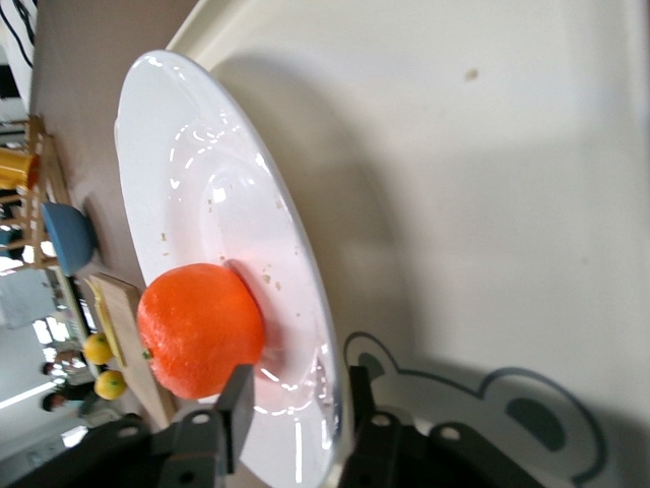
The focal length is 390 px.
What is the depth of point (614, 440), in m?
0.098
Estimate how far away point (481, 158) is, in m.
0.104
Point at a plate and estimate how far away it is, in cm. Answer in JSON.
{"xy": [208, 200], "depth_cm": 22.8}
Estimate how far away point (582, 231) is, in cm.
9.0
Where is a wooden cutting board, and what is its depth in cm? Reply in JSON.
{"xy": [120, 295], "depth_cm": 56.4}
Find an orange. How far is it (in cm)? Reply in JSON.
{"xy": [199, 319], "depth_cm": 19.6}
